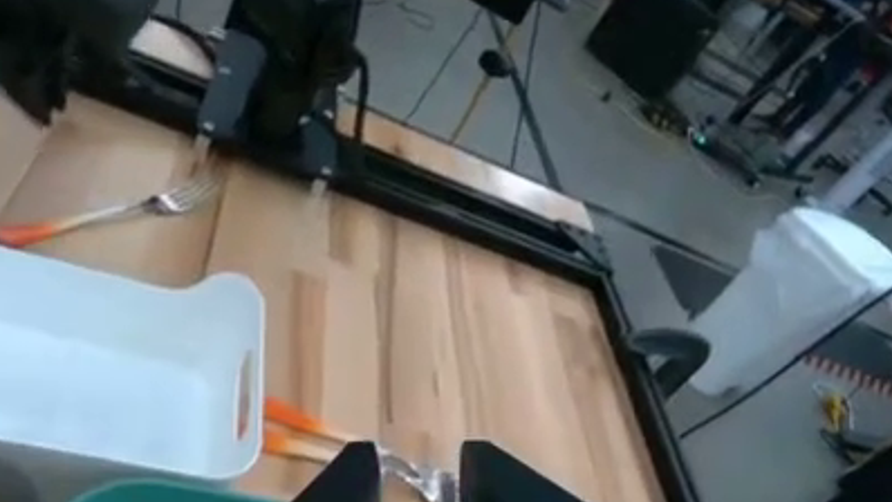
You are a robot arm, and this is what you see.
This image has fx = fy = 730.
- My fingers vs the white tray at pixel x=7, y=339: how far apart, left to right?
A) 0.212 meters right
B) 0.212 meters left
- B
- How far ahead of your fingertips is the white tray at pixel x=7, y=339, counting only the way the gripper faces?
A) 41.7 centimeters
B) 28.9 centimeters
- B
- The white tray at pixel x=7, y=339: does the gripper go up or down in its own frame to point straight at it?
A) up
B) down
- B
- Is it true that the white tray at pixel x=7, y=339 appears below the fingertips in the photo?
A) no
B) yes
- A
